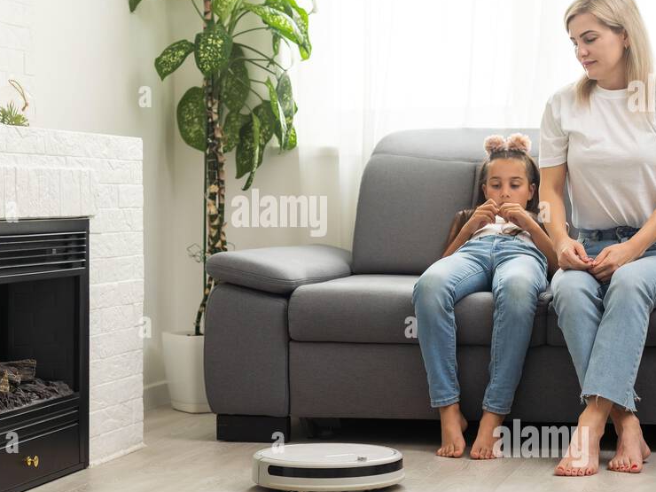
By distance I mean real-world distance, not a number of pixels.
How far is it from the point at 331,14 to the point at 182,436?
5.30 feet

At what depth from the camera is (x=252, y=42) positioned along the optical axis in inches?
179

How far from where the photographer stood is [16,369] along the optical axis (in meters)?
3.17

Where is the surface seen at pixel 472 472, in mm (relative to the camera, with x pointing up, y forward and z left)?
(-558, 3096, -356)

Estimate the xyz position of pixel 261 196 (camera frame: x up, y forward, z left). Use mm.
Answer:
(180, 4550, 240)

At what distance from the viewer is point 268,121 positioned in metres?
4.36

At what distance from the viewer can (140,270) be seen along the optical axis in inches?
142

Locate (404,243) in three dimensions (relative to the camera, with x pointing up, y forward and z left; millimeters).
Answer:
(8, 3997, -243)

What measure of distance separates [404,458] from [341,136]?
146cm

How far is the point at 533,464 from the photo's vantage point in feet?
10.5

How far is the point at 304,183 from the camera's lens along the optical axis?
4470mm

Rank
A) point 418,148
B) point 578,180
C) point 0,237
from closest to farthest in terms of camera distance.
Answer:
1. point 0,237
2. point 578,180
3. point 418,148

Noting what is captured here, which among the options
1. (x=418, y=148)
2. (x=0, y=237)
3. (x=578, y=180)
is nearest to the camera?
(x=0, y=237)

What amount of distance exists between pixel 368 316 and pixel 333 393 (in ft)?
0.80

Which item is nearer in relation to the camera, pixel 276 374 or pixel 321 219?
pixel 276 374

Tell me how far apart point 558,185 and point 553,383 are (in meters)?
0.54

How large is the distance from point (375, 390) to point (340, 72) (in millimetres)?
1392

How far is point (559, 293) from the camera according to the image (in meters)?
3.23

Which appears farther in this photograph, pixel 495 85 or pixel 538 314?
pixel 495 85

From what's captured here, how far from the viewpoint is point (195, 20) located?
182 inches

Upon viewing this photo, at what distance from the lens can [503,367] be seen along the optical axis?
3296 mm

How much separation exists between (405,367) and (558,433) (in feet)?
1.46
